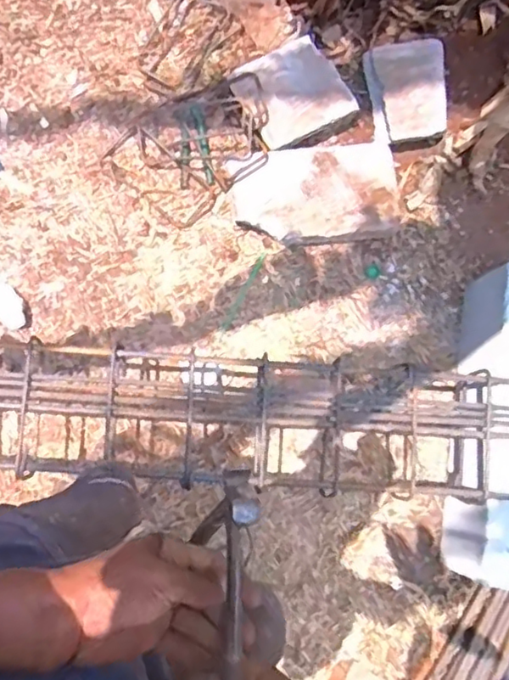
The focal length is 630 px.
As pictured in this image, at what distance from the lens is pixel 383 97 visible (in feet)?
4.148

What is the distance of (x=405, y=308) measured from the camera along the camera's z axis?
1305mm

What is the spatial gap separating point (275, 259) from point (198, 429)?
1.262 ft

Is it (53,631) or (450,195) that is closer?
(53,631)

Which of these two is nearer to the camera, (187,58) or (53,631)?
(53,631)

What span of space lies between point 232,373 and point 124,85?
66.2 centimetres

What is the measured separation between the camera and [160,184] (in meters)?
1.317

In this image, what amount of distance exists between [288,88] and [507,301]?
59.7 centimetres

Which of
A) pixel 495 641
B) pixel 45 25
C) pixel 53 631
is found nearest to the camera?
pixel 53 631

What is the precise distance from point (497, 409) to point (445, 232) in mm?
415

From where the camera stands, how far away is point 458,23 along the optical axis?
49.40 inches

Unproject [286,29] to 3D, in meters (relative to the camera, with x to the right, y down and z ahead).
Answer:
(0.067, -0.658, 1.319)

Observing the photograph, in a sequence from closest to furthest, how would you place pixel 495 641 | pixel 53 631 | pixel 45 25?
pixel 53 631, pixel 495 641, pixel 45 25

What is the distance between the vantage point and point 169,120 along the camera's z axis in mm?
1326

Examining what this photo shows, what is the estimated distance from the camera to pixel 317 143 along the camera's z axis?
1326 millimetres

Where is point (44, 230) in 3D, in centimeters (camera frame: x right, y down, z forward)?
(-43.5, -22.7, 127.3)

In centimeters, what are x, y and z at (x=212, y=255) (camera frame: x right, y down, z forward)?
(-8.9, -17.9, 131.4)

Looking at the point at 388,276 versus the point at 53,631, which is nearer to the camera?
the point at 53,631

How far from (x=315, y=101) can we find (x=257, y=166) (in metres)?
0.173

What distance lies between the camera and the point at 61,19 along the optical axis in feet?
4.365

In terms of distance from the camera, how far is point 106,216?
4.262ft

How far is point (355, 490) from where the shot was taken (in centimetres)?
127.0

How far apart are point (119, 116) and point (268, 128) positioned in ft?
1.062
